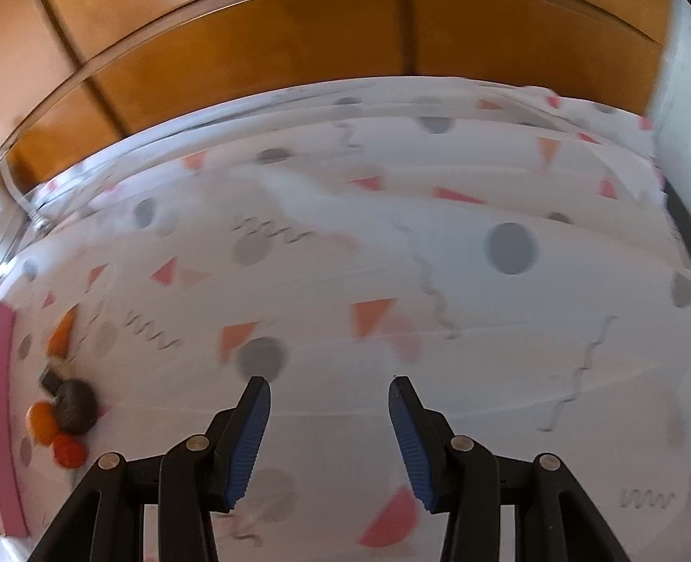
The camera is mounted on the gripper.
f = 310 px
Operator: Would you say the spot at (499, 211) or the spot at (321, 194) is farther from the camera? Use a full sentence.
Robot: Measured from the camera, the farther of the spot at (499, 211) and the spot at (321, 194) is the spot at (321, 194).
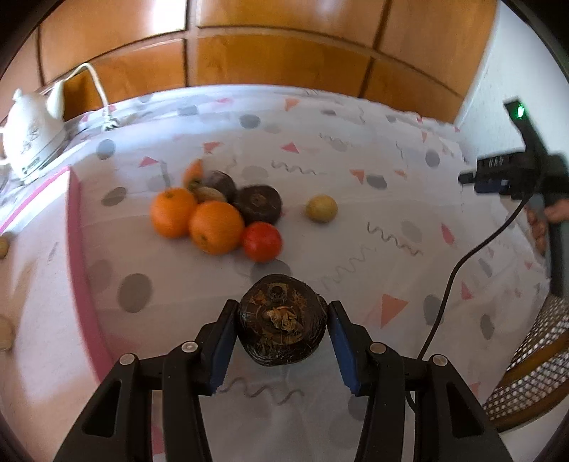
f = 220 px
Operator: Would you say the spot at (338, 375) or the spot at (395, 195) is farther from the camera? Use a full sentence.
Robot: Measured from the camera, the farther of the spot at (338, 375) and the spot at (395, 195) is the spot at (395, 195).
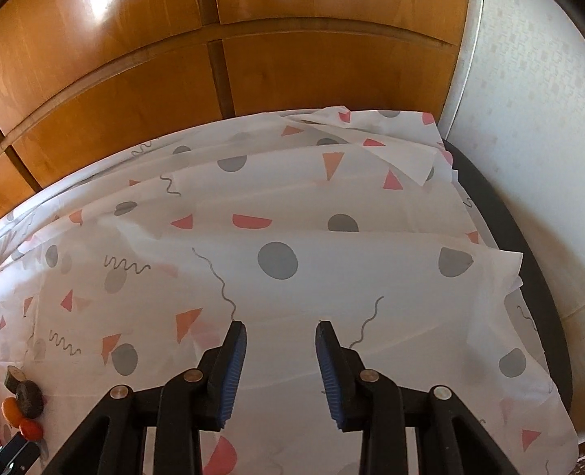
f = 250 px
Operator: Would you say the spot at (147, 243) or the spot at (321, 174) is farther from the camera? Use a full sentence.
Robot: Measured from the camera, the farther of the spot at (147, 243) and the spot at (321, 174) is the spot at (321, 174).
